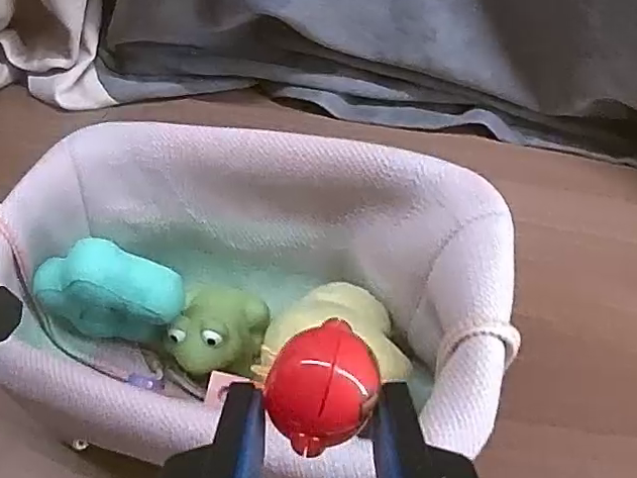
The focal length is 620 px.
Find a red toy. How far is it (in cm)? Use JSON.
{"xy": [320, 390], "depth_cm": 10.6}
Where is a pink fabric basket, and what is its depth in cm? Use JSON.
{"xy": [410, 226], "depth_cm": 27.7}
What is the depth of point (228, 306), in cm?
30.6
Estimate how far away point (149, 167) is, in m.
0.305
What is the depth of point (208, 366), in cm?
28.5
